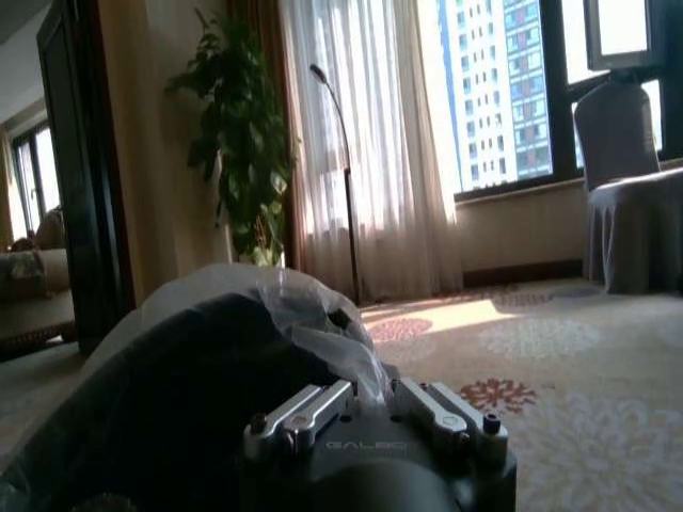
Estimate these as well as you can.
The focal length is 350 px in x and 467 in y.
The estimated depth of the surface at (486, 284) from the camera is 242 centimeters.
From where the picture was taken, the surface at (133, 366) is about 19 centimeters away.
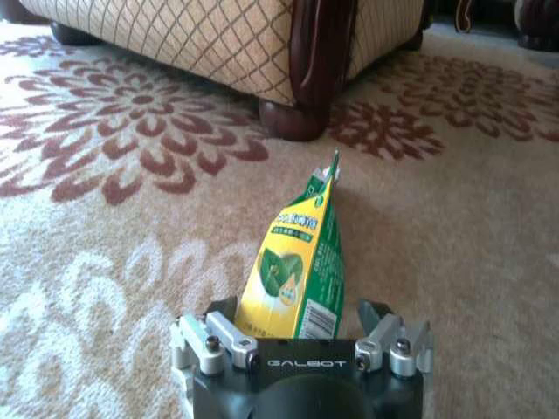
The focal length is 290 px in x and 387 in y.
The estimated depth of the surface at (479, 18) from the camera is 153 centimeters.
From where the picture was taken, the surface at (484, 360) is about 21 centimeters away.
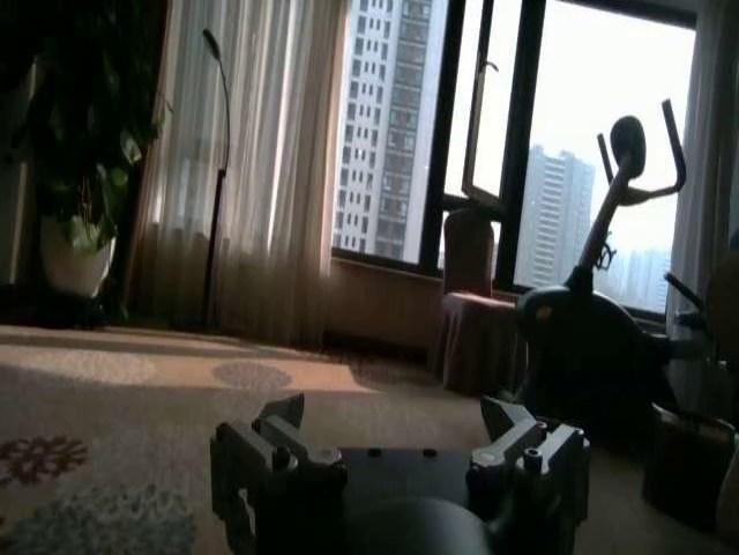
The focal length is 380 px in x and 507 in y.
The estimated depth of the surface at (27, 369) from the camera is 130 centimeters.
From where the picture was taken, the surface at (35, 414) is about 105 centimeters away.
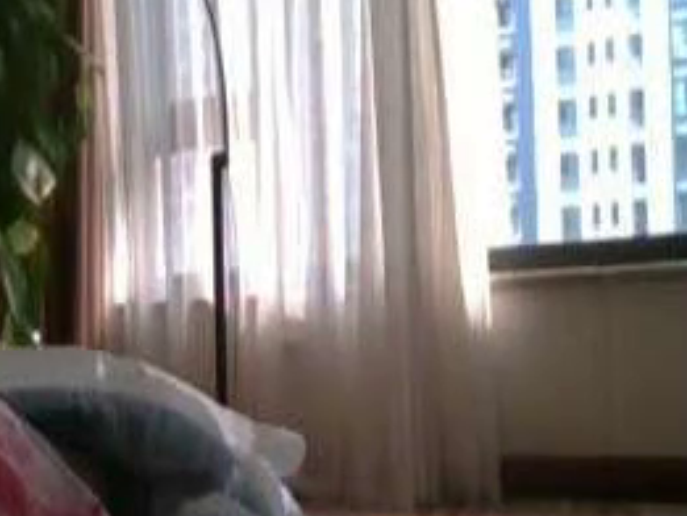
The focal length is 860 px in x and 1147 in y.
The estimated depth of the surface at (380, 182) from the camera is 245 centimeters.
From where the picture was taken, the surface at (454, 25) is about 242 centimeters away.
